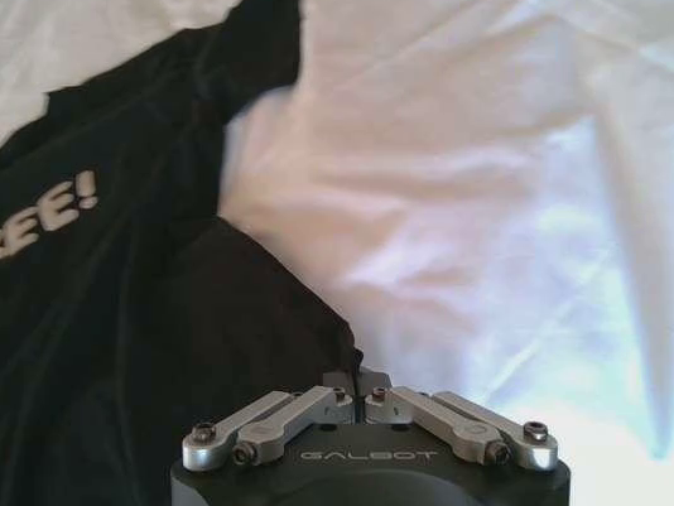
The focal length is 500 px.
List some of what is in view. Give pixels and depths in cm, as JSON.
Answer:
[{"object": "T-shirt", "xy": [81, 341], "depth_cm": 34.3}]

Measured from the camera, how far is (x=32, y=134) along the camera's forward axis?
567 mm

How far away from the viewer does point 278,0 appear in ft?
1.581

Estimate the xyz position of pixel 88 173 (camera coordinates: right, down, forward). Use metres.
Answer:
(-0.242, -0.077, 0.477)

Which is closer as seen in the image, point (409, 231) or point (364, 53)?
point (409, 231)

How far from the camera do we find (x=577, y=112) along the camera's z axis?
0.973 feet

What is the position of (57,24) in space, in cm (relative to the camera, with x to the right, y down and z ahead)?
(-42.2, -34.5, 74.3)

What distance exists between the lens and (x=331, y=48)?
1.322 ft

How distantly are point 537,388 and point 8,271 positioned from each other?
1.435 feet

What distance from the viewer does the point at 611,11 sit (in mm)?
321

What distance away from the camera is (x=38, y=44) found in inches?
28.90

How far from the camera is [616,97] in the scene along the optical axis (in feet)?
0.960

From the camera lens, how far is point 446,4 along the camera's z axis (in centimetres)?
37.4

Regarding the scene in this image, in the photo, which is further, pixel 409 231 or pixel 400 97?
pixel 400 97

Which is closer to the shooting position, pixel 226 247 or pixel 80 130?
pixel 226 247

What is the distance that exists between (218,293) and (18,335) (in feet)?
0.599

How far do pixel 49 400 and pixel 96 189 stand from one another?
212 millimetres

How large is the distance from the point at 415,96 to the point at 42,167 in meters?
0.397
